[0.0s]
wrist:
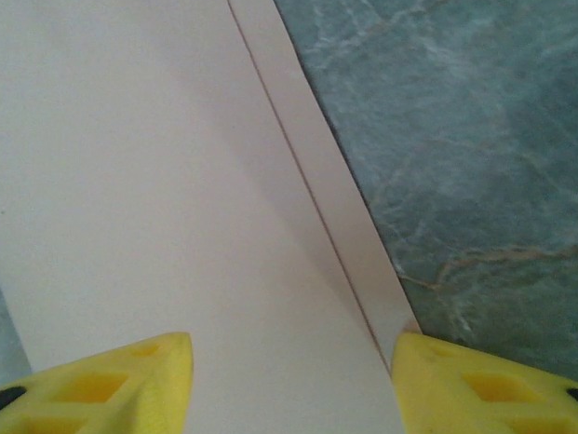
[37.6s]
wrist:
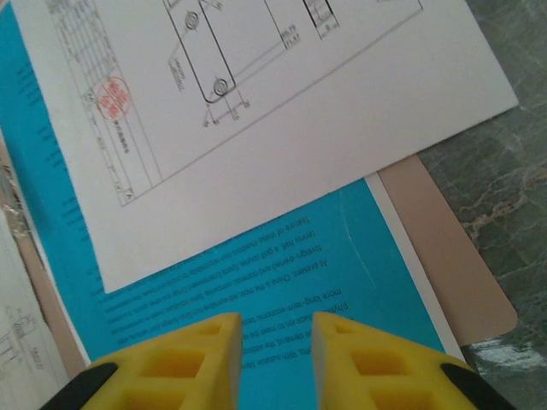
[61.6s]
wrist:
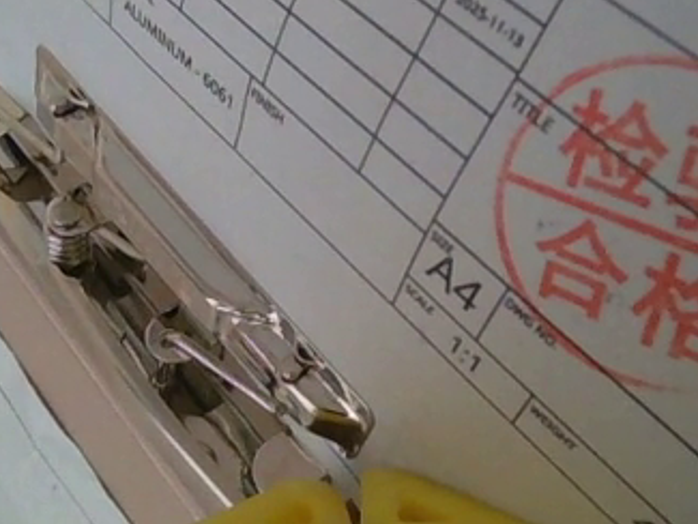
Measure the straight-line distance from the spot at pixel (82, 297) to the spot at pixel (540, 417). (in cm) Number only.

8.3

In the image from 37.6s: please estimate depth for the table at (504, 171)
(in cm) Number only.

10.5

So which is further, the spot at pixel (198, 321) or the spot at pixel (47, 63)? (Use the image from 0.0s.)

spot at pixel (47, 63)

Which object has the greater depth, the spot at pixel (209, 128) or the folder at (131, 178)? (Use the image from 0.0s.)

folder at (131, 178)

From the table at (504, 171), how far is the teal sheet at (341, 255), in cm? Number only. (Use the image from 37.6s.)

6.3

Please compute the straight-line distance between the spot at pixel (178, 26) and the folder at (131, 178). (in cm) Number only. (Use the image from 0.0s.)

5.9

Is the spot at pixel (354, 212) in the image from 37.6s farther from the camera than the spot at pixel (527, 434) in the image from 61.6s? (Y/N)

Y.

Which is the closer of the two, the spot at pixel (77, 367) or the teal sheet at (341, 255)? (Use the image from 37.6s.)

teal sheet at (341, 255)

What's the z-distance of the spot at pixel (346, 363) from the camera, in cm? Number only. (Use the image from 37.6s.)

6.4

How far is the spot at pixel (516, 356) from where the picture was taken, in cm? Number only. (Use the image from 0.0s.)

7.7

